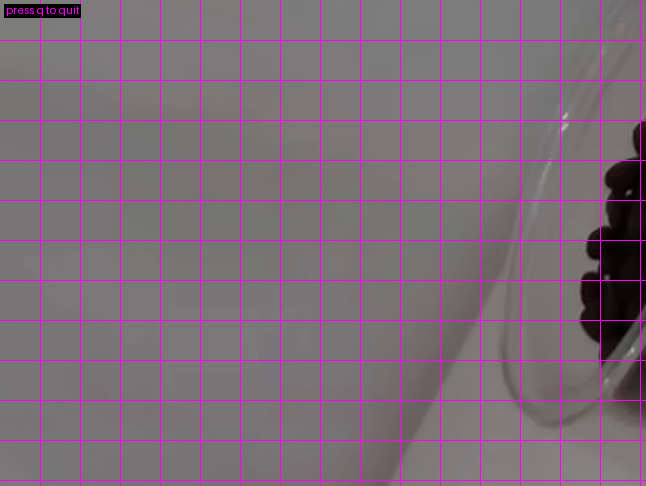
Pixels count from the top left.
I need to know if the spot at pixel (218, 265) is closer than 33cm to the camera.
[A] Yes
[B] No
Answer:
B
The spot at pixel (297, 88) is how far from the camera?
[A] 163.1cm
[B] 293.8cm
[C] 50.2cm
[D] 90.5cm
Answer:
C
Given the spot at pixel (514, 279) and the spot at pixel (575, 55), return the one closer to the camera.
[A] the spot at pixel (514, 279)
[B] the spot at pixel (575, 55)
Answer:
A
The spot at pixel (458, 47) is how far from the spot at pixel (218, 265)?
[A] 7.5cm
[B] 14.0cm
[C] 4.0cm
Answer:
B
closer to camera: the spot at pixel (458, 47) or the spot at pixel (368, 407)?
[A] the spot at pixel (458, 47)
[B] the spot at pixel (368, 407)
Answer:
A
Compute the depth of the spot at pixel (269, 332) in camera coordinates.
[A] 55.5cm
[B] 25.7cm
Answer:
A
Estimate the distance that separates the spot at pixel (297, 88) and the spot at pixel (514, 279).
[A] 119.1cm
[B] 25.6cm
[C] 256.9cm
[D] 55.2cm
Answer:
B
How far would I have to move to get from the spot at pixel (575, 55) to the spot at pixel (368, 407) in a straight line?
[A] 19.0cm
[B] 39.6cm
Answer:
A
